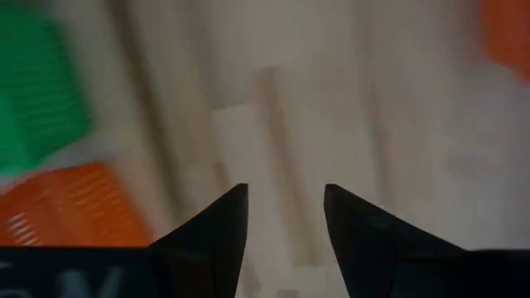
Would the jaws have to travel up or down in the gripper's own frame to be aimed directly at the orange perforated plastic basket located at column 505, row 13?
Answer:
up
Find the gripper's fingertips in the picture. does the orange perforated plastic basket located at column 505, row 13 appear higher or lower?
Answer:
higher
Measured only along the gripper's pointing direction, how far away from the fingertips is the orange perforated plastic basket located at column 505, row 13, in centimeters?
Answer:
10.8 centimeters
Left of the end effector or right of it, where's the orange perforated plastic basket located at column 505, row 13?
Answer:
right
